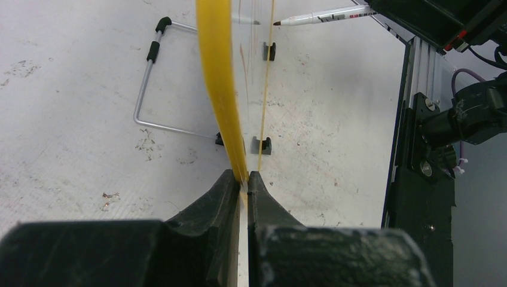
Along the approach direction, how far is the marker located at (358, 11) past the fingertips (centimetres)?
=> roughly 16.4 centimetres
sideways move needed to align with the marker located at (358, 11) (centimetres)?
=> 10.0 centimetres right
